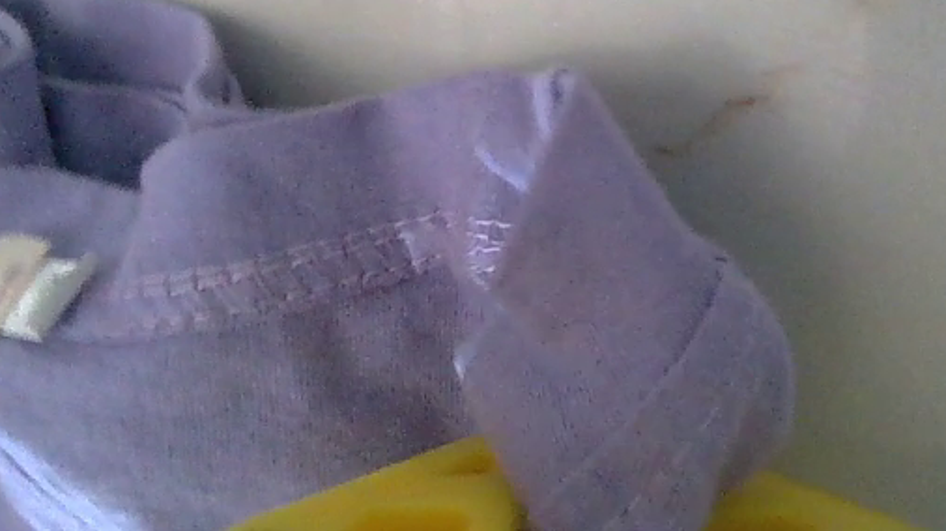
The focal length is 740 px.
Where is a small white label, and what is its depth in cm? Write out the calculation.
Pixel: (32, 290)
Edge pixels: (18, 338), (76, 258)
Span in pixels = √((76 − 18)² + (338 − 258)²) = 99 px
Actual span ≈ 1.1 cm
Depth = focal length × actual span ÷ span in pixels = 740 × 1.1 ÷ 99 = 8.2 cm
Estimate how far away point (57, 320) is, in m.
0.09
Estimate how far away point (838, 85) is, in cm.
7.6
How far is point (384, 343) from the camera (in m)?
0.09
